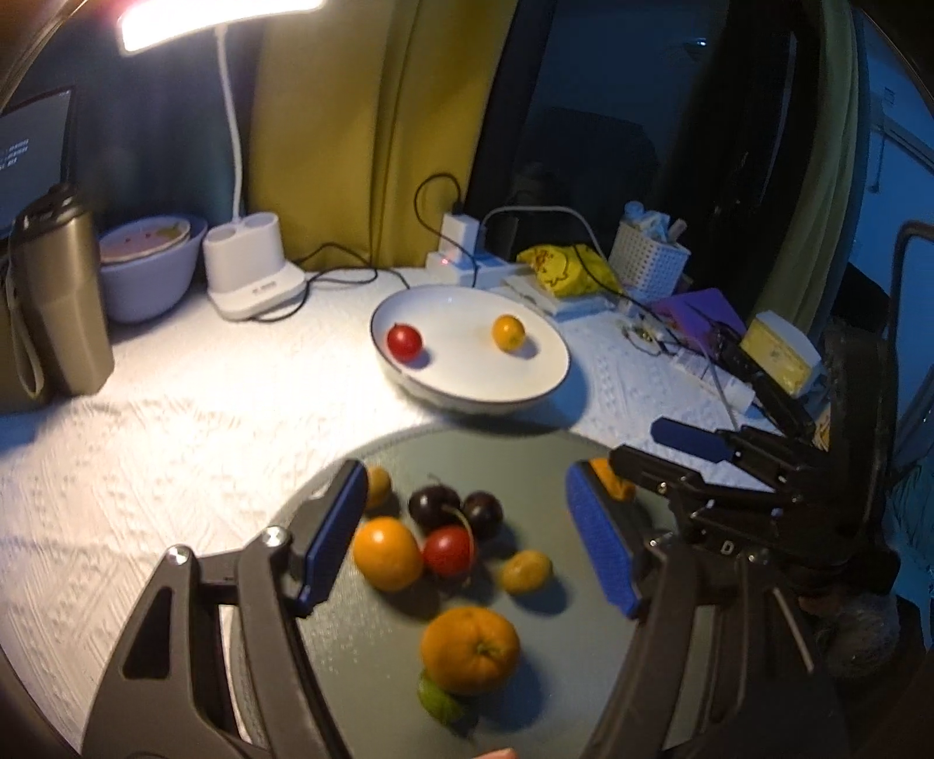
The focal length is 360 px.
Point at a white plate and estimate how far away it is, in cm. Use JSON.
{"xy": [462, 372], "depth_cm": 30.4}
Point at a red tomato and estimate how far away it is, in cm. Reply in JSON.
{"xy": [449, 546], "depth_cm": 16.0}
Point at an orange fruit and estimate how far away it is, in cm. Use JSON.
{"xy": [471, 649], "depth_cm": 11.2}
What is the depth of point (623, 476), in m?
0.17
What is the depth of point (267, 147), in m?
0.28
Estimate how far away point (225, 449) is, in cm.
19.5
